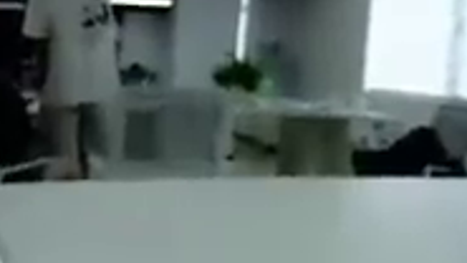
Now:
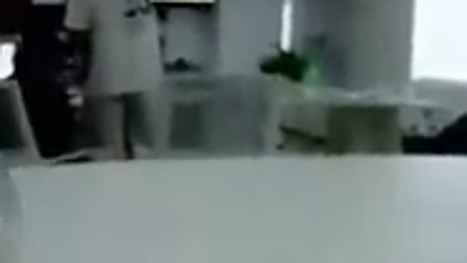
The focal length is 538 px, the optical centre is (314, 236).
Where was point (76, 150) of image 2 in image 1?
[34, 159]
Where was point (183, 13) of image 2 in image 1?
[139, 18]
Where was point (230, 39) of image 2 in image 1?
[186, 46]
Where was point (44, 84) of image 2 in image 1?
[1, 90]
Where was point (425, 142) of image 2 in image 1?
[375, 156]
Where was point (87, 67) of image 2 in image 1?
[44, 72]
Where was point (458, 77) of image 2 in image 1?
[409, 89]
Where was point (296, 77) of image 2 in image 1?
[250, 87]
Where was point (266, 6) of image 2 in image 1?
[222, 14]
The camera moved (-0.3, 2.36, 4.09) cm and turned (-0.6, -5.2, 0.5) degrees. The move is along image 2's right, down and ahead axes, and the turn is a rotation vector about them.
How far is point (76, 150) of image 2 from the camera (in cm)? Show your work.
In image 1: (34, 159)
Lens distortion: too large to triangulate
Depth ≈ 209.2 cm
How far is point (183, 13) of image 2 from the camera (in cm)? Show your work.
In image 1: (139, 18)
Lens distortion: too large to triangulate
Depth ≈ 529.4 cm
